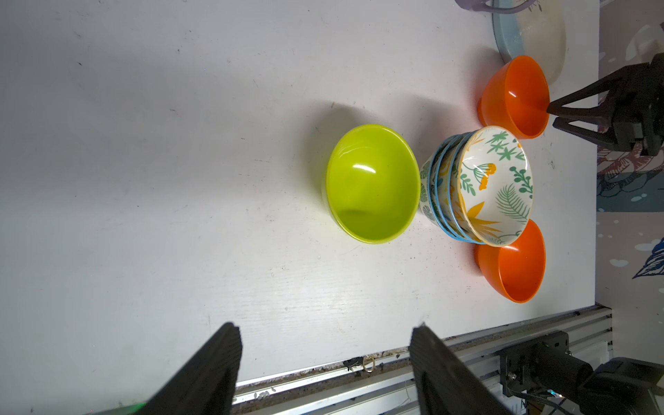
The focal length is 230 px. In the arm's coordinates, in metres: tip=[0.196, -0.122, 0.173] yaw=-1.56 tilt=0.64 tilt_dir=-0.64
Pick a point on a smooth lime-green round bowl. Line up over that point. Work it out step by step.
Smooth lime-green round bowl: pixel (374, 183)
Where the gripper would land: (265, 259)
Error right in the image ≈ 0.122 m
Error up in the image ≈ 0.077 m
Image right, in the arm's axes = (cos(yaw), sin(yaw)) = (cos(-1.56), sin(-1.56)) = (0.011, -1.000)
Image up, in the arm's axes = (-sin(yaw), cos(yaw)) = (1.000, 0.011)
Move = error right * image right + error up * image up = 0.122 * (0.011, -1.000) + 0.077 * (1.000, 0.011) = (0.078, -0.121) m
New position = tip + move = (0.196, -0.122) + (0.078, -0.121) = (0.274, -0.243) m
Length of the move = sqrt(0.078^2 + (-0.121)^2) = 0.144 m
Lined up before moving (within 0.02 m)? 0.144 >= 0.02, so no
